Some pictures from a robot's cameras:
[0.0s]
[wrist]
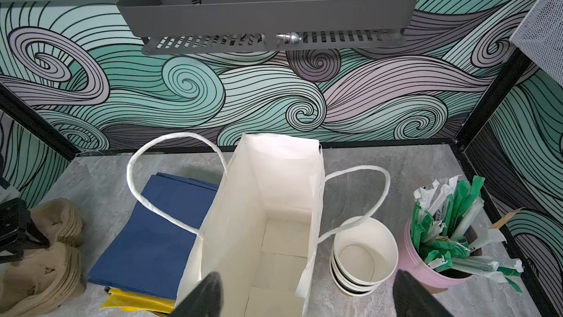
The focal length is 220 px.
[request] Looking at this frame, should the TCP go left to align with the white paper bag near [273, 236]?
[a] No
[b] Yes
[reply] b
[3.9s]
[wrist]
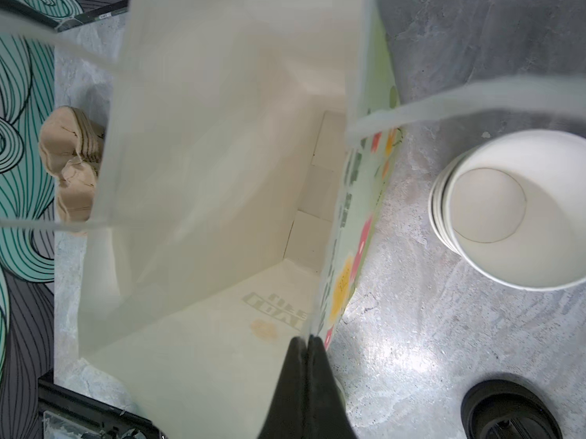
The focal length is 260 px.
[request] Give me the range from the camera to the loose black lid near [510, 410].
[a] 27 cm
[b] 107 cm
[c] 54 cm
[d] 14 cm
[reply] a
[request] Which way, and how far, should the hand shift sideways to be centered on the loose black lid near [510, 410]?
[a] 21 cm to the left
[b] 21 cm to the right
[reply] b
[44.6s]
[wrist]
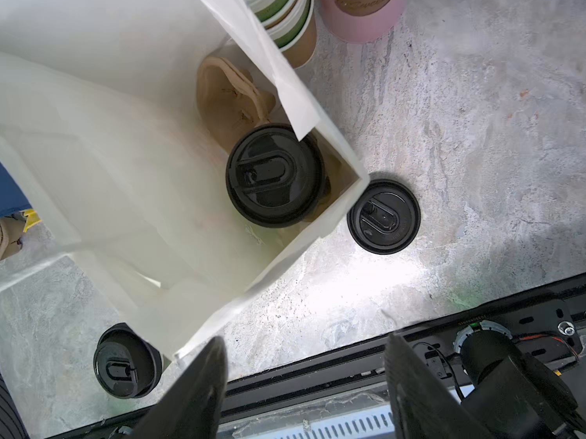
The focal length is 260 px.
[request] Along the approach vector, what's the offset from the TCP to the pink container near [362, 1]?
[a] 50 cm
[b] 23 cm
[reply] b
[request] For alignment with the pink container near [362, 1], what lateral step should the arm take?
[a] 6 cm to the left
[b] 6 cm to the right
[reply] b
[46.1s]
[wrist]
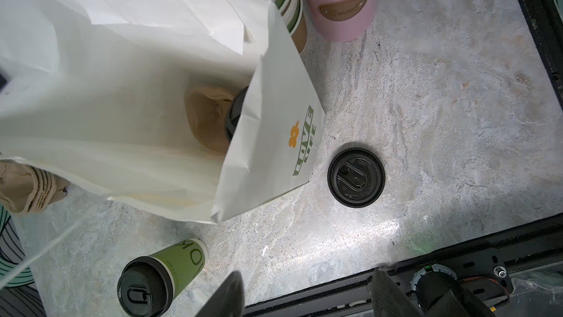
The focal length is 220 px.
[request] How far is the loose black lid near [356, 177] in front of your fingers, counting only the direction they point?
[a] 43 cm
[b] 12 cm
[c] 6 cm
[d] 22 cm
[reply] d
